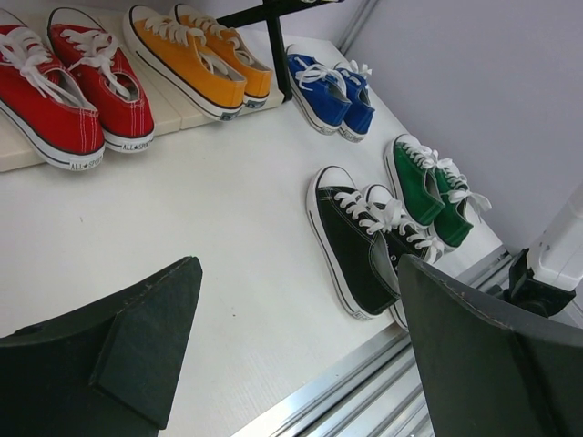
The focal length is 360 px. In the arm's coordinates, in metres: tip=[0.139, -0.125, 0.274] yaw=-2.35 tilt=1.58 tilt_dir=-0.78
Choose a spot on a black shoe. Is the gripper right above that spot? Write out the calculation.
Black shoe: at (349, 234)
Where the gripper would land: (178, 404)
Gap right in the image ≈ 0.179 m
Gap up in the image ≈ 0.227 m
Image right, in the arm's axes = (cos(yaw), sin(yaw)) = (cos(-2.35), sin(-2.35)) = (-0.703, -0.711)
Image up, in the arm's axes = (-sin(yaw), cos(yaw)) = (0.711, -0.703)
Move = gap right × image right + gap up × image up = 0.179 × (-0.703, -0.711) + 0.227 × (0.711, -0.703) = (0.036, -0.287) m
New position = tip + move = (0.139, -0.125) + (0.036, -0.287) = (0.175, -0.412) m
Length of the move = √(0.036² + (-0.287)²) = 0.289 m
Lined up (within 0.02 m)? 0.289 ≥ 0.02, so no
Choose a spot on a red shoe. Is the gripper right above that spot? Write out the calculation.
Red shoe: at (43, 100)
Where the gripper would land: (178, 404)
Gap right in the image ≈ -0.211 m
Gap up in the image ≈ 0.250 m
Image right, in the arm's axes = (cos(yaw), sin(yaw)) = (cos(-2.35), sin(-2.35)) = (-0.703, -0.711)
Image up, in the arm's axes = (-sin(yaw), cos(yaw)) = (0.711, -0.703)
Move = gap right × image right + gap up × image up = -0.211 × (-0.703, -0.711) + 0.250 × (0.711, -0.703) = (0.326, -0.026) m
New position = tip + move = (0.139, -0.125) + (0.326, -0.026) = (0.465, -0.151) m
Length of the move = √(0.326² + (-0.026)²) = 0.327 m
Lined up (within 0.02 m)? 0.327 ≥ 0.02, so no
